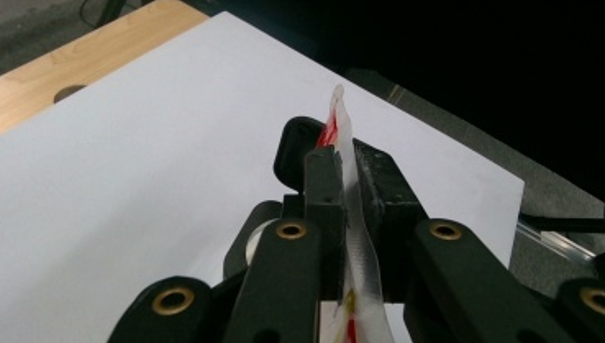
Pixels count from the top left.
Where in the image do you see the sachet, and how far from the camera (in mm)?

363,261, 85 mm

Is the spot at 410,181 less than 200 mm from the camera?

no

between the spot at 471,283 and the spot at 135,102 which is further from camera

the spot at 135,102

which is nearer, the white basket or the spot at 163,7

not in this picture

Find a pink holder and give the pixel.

not found

